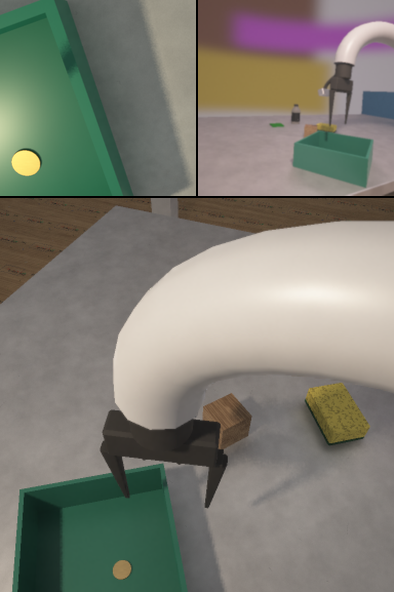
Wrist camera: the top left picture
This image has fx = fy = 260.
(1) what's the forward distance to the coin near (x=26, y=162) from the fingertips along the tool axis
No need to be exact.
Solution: 92mm
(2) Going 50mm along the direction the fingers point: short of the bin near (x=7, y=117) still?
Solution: Yep
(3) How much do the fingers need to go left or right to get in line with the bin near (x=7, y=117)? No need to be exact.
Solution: 65mm left
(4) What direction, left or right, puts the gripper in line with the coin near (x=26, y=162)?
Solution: Left
